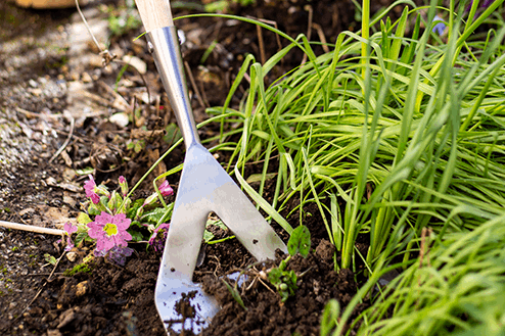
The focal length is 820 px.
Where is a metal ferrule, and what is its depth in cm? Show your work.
Position in the image: (174, 79)
Edge pixels: (159, 29), (191, 144)
Size in the image = √((191 - 159)² + (144 - 29)²) = 119 px
True size ≈ 12.6 cm
Distance from the camera = focal length × true size / size in the image = 820 × 12.6 / 119 = 86.8 cm
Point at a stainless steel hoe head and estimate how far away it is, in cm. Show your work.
Position in the image: (197, 208)
Edge pixels: (173, 31), (207, 322)
Size in the image = √((207 - 173)² + (322 - 31)²) = 293 px
True size ≈ 28.6 cm
Distance from the camera = focal length × true size / size in the image = 820 × 28.6 / 293 = 80.0 cm
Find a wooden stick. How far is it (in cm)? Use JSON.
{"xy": [10, 225], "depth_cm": 86.2}
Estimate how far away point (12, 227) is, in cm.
86.1
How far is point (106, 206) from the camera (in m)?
0.851
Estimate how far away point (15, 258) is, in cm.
83.6
